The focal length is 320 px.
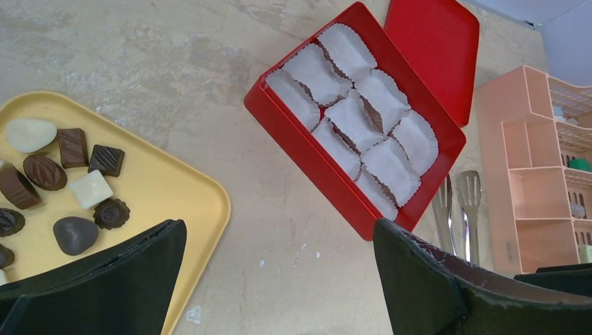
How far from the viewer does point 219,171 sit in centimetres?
35.5

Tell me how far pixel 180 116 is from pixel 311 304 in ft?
0.847

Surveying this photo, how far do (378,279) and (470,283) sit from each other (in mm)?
369

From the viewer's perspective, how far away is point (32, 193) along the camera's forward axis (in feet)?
0.868

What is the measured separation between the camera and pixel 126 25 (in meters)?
0.346

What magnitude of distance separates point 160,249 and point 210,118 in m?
0.263

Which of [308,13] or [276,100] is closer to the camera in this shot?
[276,100]

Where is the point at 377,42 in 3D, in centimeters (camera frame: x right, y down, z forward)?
(11.1, -17.1, 44.2)

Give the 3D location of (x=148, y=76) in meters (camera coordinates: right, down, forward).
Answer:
(-0.159, -0.098, 0.344)

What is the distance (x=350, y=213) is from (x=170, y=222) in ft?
0.950

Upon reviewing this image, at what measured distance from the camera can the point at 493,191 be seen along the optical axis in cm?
53.3

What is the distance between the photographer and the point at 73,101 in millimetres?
295

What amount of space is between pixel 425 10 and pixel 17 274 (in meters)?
0.668

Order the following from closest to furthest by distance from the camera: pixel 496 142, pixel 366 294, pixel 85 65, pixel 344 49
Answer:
pixel 85 65 < pixel 366 294 < pixel 344 49 < pixel 496 142

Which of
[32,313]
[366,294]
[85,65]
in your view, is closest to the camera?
[32,313]

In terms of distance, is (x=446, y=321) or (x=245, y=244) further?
(x=245, y=244)

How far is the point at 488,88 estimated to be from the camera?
0.566m

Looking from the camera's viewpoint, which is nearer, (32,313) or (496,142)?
(32,313)

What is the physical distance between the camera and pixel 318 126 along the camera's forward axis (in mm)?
407

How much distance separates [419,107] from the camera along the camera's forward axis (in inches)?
18.56

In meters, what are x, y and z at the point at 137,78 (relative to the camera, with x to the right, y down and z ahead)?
(-0.168, -0.094, 0.339)

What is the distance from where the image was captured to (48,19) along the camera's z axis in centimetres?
31.4

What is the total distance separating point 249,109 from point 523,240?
0.504 metres
